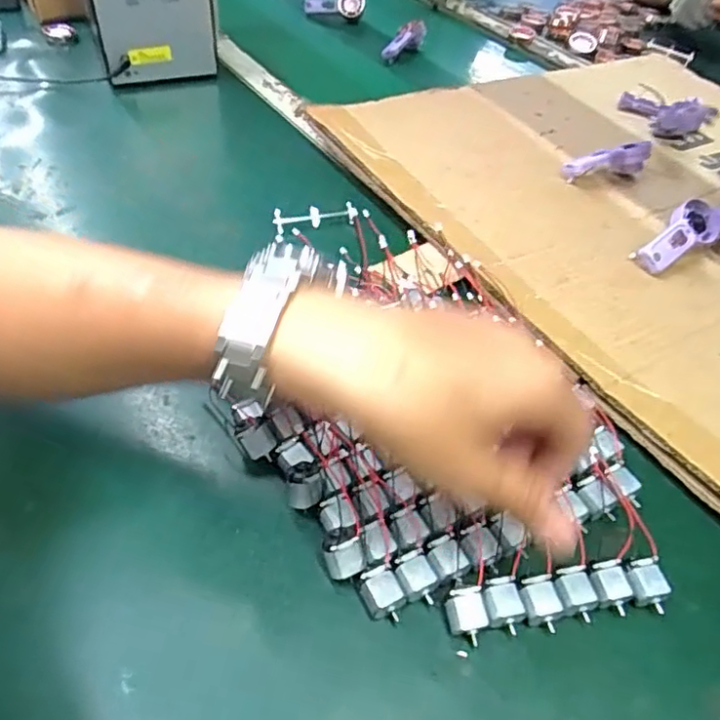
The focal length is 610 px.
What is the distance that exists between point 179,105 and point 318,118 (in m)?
0.217

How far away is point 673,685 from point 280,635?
193 millimetres

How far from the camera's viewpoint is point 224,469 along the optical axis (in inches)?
14.61

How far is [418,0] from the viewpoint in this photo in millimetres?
1112

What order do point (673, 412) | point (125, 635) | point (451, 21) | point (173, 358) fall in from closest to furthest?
point (173, 358), point (125, 635), point (673, 412), point (451, 21)

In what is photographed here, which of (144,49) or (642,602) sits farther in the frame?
(144,49)

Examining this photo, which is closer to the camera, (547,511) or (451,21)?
(547,511)

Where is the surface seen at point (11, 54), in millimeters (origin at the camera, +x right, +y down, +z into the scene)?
(-428, -375, 754)

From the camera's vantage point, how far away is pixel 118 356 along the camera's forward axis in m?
0.285

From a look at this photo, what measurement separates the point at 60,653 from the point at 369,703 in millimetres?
150

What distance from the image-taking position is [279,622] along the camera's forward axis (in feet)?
1.022

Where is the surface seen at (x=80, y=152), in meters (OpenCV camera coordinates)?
(-0.345, -0.256, 0.760)

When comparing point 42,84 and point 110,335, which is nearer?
point 110,335

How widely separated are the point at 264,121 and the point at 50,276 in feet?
1.601

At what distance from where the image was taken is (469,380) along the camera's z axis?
238 millimetres

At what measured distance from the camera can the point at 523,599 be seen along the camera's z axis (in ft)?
1.022

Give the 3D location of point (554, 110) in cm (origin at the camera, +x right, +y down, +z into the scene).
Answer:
(21.5, -27.6, 68.0)

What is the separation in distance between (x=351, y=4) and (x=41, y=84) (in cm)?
49.0

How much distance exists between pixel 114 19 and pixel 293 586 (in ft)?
2.077

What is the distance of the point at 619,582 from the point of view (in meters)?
0.320

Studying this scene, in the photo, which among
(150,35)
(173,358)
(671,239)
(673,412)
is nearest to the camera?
(173,358)

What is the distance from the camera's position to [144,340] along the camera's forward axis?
0.275 meters

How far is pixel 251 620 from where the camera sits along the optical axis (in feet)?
1.024
